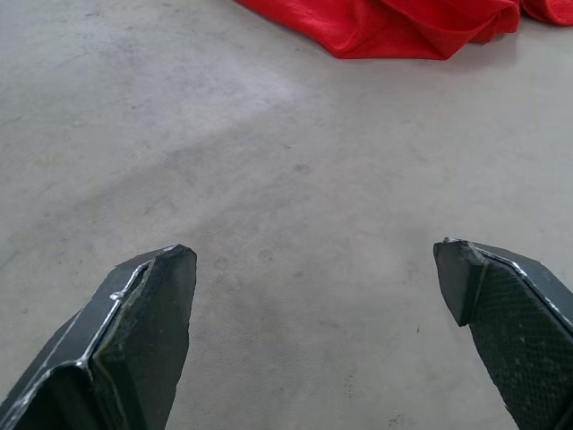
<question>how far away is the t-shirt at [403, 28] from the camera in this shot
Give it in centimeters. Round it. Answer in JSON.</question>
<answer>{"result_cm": 19}</answer>
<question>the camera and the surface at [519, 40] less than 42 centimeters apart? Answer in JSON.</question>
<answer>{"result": true}</answer>
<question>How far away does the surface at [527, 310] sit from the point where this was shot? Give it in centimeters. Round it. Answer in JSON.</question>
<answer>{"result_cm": 7}</answer>
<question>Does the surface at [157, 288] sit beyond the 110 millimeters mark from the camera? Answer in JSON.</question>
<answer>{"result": false}</answer>
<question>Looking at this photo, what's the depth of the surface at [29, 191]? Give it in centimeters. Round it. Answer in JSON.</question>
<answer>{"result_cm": 13}</answer>
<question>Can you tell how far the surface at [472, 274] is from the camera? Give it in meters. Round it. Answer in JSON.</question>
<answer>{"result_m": 0.08}</answer>
